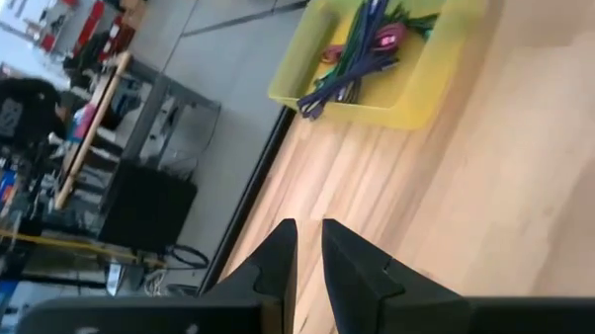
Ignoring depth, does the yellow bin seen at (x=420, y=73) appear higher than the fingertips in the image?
yes
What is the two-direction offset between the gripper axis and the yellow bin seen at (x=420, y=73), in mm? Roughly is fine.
129 to the right and 47 up
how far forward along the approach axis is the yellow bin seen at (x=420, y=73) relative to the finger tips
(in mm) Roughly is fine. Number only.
242
